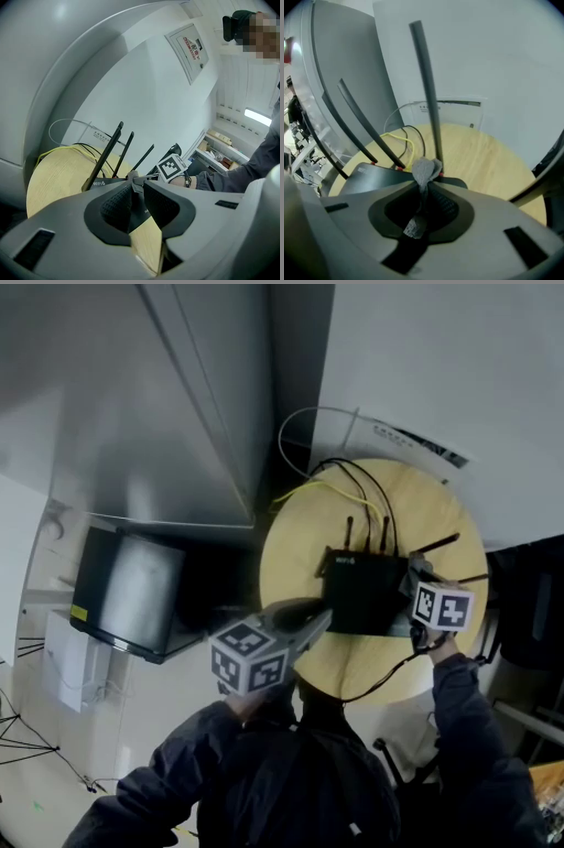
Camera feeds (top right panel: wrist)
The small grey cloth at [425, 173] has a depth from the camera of 10.1 centimeters.
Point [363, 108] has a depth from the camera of 37.7 centimeters.
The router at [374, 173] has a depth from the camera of 15.6 centimeters.
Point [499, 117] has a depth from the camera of 26.6 centimeters.
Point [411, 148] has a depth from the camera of 25.5 centimeters.
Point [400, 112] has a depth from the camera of 47.0 centimeters.
